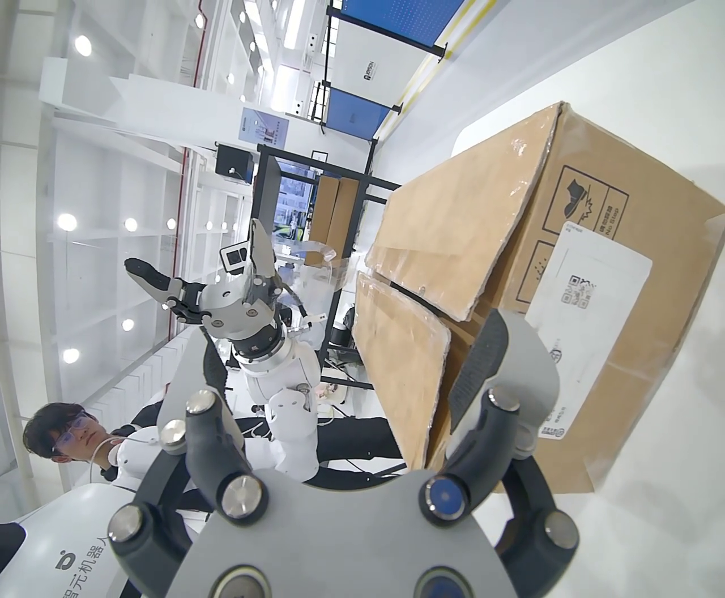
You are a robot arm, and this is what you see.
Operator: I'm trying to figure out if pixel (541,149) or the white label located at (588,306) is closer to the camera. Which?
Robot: pixel (541,149)
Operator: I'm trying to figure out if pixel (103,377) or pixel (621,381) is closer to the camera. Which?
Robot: pixel (621,381)
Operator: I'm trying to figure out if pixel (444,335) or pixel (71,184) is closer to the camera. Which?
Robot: pixel (444,335)
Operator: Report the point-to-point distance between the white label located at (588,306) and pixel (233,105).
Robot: 14.1 ft
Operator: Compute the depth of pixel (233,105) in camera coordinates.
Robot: 10.9 ft
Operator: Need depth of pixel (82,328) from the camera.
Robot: 11.2 ft
